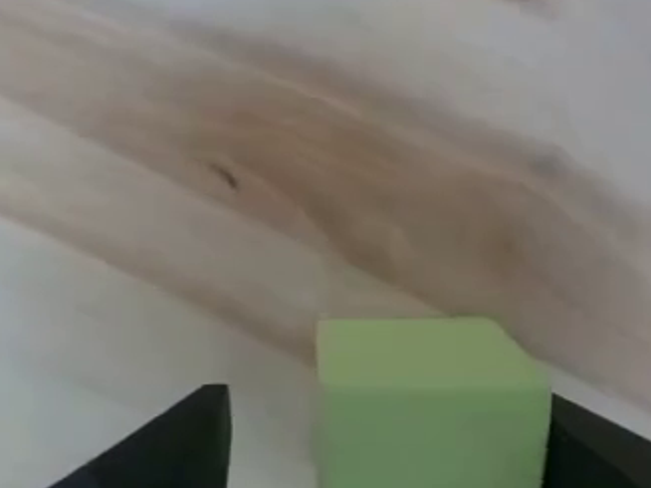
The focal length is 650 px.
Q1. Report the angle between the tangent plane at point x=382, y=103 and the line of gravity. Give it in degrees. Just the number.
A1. 90

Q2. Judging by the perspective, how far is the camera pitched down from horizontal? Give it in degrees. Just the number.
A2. 79

